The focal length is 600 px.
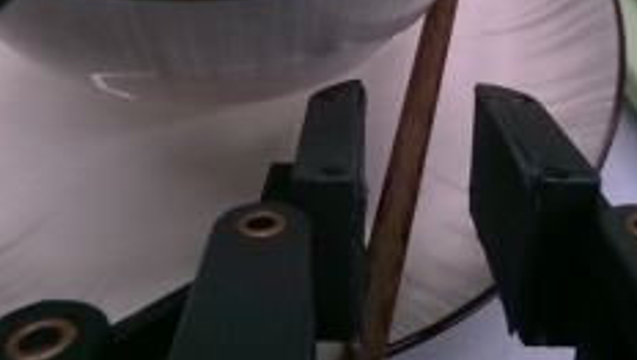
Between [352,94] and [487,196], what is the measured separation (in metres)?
0.03

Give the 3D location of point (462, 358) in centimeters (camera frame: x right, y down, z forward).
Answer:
(3.2, 3.9, 13.2)

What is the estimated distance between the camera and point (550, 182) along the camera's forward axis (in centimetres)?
7.0

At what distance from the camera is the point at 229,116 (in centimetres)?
14.6

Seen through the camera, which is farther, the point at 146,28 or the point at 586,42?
the point at 586,42

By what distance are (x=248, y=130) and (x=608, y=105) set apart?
0.268 ft

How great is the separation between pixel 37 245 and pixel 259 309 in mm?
89

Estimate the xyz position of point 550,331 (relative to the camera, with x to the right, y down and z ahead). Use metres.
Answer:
(0.030, 0.019, 0.077)

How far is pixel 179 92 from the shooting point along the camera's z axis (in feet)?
0.33

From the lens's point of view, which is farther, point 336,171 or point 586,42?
point 586,42

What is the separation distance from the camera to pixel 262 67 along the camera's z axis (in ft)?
0.30

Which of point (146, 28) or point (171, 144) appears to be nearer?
point (146, 28)

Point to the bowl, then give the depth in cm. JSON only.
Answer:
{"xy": [232, 1], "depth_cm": 7.5}

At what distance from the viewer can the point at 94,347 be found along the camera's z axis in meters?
0.06

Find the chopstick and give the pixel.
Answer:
[410,136]

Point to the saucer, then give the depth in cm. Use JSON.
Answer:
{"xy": [545, 28], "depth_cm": 14.7}

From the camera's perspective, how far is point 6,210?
132mm

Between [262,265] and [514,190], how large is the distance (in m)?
0.03

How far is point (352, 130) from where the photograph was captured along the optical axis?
3.30 inches

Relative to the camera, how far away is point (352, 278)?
0.245ft
